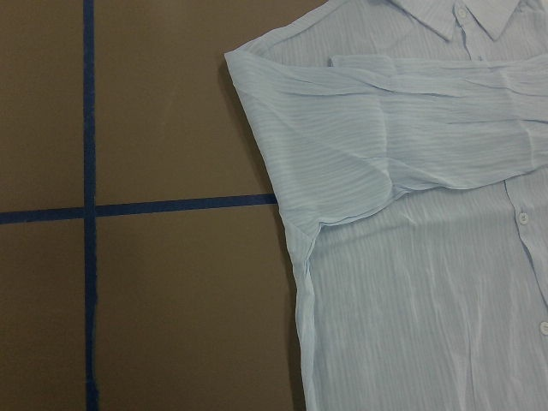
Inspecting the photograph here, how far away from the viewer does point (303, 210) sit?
0.369 meters

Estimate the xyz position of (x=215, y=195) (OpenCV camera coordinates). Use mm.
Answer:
(-54, -11, 365)

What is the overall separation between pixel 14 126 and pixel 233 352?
27.3cm

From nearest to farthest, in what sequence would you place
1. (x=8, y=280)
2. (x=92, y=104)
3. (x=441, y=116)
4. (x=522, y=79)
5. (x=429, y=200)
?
1. (x=8, y=280)
2. (x=92, y=104)
3. (x=429, y=200)
4. (x=441, y=116)
5. (x=522, y=79)

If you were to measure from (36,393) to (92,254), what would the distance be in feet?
0.361

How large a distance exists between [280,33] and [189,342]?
0.321m

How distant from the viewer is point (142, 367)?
1.036ft

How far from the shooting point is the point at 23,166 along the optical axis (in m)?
0.341

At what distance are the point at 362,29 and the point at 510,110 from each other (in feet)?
0.630

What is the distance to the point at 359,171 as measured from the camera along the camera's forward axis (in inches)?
15.49

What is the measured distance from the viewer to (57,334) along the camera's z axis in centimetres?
31.1

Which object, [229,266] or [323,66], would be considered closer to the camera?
[229,266]

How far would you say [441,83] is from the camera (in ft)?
1.462

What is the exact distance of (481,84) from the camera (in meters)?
0.456

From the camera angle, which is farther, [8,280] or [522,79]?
[522,79]

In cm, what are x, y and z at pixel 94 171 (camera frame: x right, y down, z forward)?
(-15.8, -3.2, 35.1)

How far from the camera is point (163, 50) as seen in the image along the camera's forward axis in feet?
1.300

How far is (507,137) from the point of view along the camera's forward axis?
1.445 feet

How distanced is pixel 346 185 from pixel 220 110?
14.3 centimetres

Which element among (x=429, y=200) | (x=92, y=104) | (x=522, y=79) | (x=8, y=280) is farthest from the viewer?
(x=522, y=79)

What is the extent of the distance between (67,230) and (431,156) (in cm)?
35.5

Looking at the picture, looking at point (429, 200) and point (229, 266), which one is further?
point (429, 200)

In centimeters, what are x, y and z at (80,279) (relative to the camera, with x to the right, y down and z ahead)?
(-15.9, 5.9, 32.5)
